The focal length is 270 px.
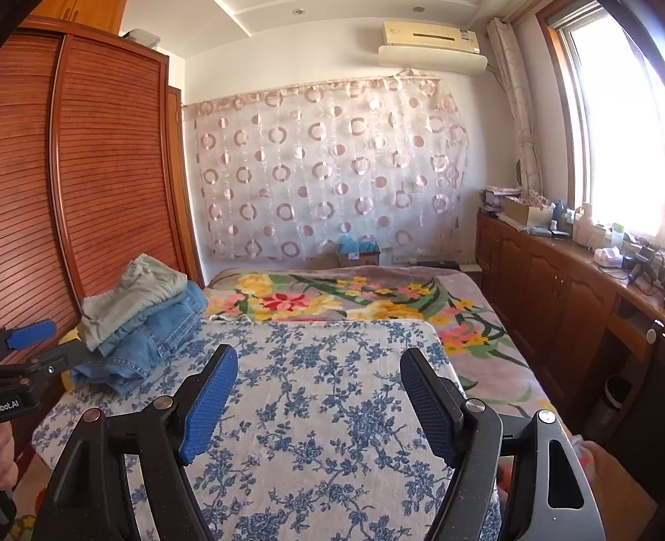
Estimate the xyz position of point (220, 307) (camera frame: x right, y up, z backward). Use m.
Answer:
(-0.518, -0.172, -1.175)

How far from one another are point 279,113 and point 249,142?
350mm

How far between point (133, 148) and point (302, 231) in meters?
1.503

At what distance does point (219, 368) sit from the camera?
0.301ft

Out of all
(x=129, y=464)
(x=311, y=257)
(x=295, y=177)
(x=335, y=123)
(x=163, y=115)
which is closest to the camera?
(x=129, y=464)

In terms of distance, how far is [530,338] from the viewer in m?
1.275

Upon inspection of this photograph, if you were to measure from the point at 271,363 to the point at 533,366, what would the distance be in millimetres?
1532

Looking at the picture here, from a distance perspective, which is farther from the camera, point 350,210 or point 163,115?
point 350,210

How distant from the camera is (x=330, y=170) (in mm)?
2052

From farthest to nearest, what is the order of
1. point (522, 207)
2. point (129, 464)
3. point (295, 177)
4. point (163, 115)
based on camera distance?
1. point (295, 177)
2. point (522, 207)
3. point (163, 115)
4. point (129, 464)

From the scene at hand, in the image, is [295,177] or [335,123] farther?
[295,177]

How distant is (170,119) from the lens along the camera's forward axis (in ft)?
5.717

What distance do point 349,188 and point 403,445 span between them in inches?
79.44

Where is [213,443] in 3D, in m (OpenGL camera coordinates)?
(-0.150, -0.221, -0.271)

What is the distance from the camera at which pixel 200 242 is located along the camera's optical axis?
7.680ft

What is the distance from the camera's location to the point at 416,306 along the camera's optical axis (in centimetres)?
115.5

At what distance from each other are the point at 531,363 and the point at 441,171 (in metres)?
1.529

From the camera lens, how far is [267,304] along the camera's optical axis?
1.254 meters

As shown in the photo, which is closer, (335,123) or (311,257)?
(335,123)

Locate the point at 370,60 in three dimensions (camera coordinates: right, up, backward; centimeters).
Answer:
(32.9, 169.5, -169.9)

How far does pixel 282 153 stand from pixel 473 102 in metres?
1.684

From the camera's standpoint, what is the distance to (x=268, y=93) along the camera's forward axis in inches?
72.72

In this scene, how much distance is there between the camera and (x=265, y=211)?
2196mm
